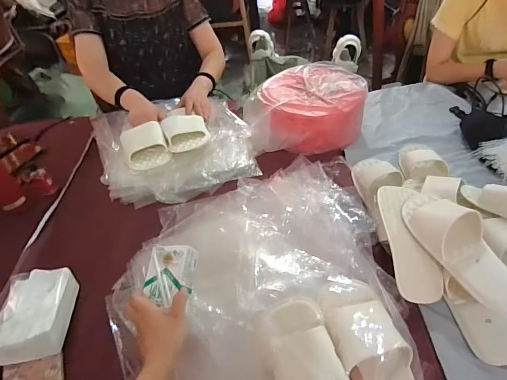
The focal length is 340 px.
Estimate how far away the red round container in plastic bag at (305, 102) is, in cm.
93.2
